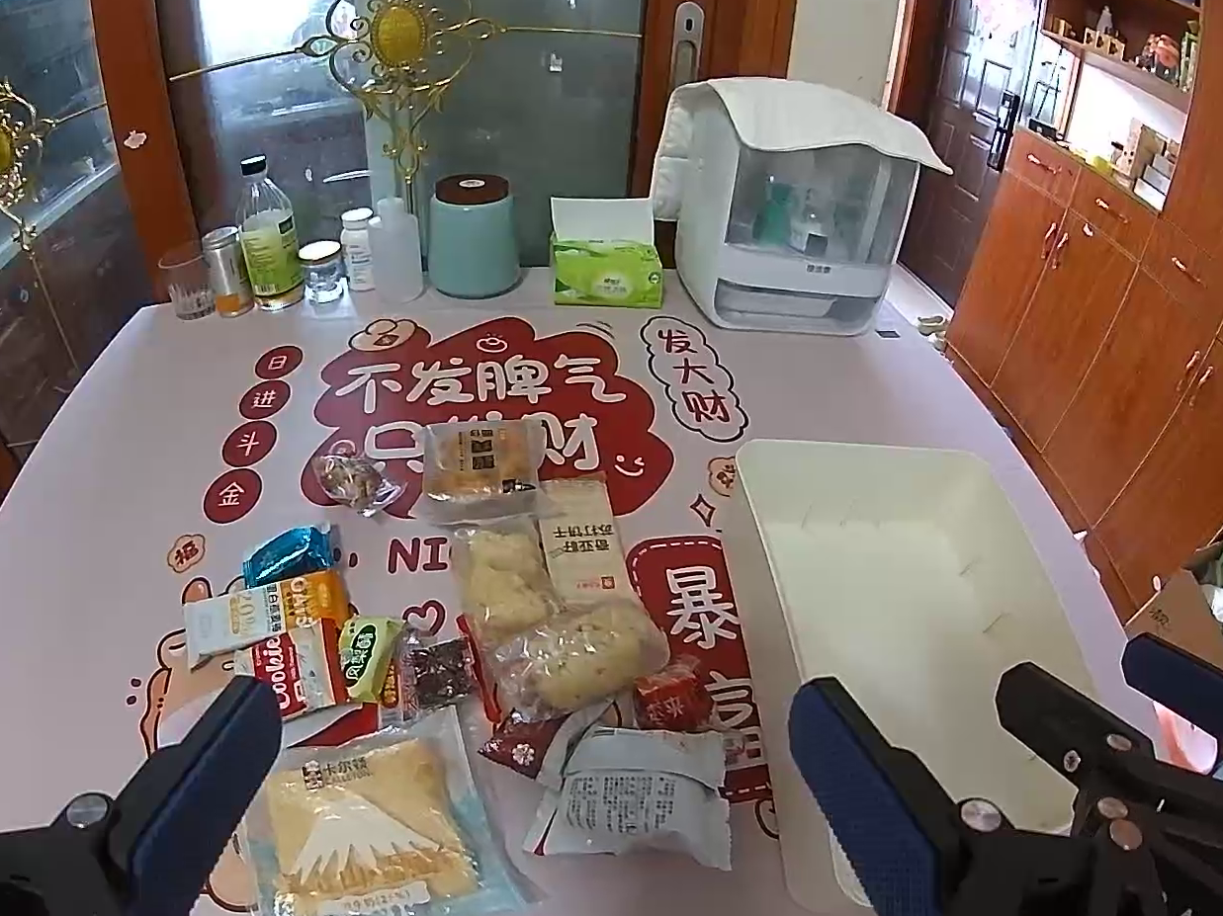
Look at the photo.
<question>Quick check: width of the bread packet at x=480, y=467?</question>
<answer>3.3 in</answer>
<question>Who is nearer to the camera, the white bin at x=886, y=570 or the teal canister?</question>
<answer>the white bin</answer>
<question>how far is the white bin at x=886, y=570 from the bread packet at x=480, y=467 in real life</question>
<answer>13.3 in</answer>
